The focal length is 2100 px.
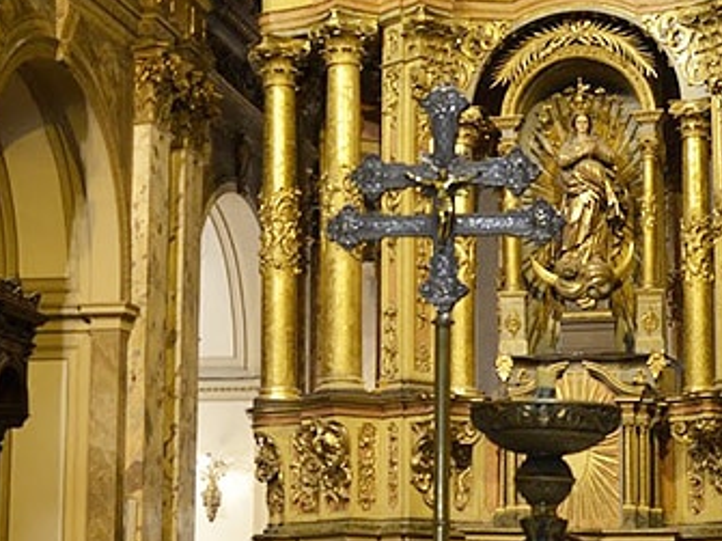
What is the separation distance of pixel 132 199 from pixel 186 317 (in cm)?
126

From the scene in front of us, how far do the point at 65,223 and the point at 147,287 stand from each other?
2.73ft

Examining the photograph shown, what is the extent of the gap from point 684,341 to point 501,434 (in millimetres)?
10752

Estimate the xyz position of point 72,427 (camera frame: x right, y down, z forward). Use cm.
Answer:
(-226, 123, 1635)

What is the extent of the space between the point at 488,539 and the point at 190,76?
187 inches

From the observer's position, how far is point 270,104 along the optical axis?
17.9 meters

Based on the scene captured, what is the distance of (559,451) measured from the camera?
663 cm

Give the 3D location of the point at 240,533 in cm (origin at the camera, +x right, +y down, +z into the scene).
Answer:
(-139, 304, 2427)

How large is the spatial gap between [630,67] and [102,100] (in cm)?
432

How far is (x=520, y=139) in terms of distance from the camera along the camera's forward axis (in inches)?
699

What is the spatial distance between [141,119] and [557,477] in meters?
10.8

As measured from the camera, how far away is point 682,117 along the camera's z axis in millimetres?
16995

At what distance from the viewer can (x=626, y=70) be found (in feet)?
56.9

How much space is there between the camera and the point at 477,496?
55.3ft

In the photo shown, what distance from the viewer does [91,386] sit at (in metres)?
16.4

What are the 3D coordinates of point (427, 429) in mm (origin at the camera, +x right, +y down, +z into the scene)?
(525, 1260, 16676)

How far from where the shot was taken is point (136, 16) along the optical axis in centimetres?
1727

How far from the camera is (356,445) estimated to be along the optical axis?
663 inches
